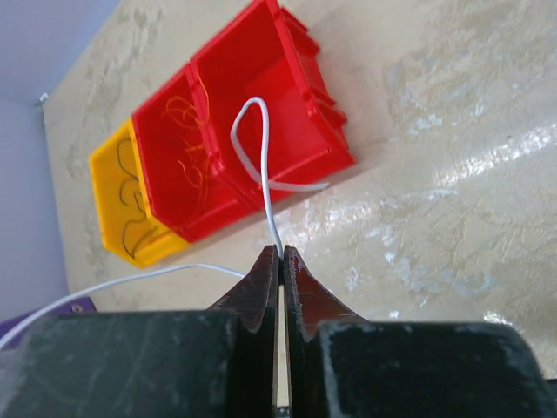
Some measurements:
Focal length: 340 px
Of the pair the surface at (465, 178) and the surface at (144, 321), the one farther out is the surface at (465, 178).
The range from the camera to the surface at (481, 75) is 28.5 centimetres.
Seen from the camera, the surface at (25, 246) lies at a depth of 72.1 centimetres.
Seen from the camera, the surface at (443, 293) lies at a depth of 29.9 centimetres.
